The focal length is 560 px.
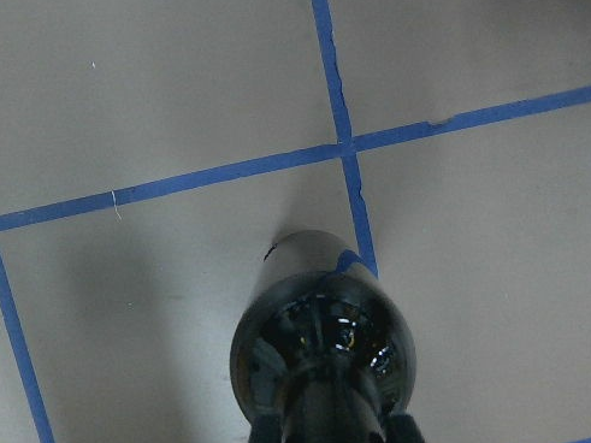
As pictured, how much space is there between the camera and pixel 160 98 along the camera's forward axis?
1.163 ft

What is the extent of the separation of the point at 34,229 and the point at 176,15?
165 millimetres

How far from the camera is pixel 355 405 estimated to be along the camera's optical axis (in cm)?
15.7

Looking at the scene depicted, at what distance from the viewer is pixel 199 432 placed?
382 mm

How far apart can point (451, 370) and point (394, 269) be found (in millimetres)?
82

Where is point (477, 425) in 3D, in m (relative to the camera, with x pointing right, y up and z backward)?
(0.127, -0.143, -0.384)

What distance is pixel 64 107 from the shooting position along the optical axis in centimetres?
35.4

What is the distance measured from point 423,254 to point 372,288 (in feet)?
0.535

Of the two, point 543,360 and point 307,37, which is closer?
point 307,37

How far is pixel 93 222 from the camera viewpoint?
1.192ft

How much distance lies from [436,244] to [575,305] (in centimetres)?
10.5

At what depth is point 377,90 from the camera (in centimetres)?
35.6

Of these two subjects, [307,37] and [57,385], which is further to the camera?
[57,385]

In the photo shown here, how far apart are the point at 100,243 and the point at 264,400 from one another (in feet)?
0.677

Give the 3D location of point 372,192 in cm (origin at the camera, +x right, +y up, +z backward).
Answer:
(5.0, 1.9, -36.4)

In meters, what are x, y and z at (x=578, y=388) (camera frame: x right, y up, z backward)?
(0.196, -0.116, -0.382)

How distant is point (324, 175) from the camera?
0.362 metres

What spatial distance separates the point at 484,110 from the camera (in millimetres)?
359

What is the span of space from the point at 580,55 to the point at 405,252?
16.6 cm

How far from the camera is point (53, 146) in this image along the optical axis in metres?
0.357
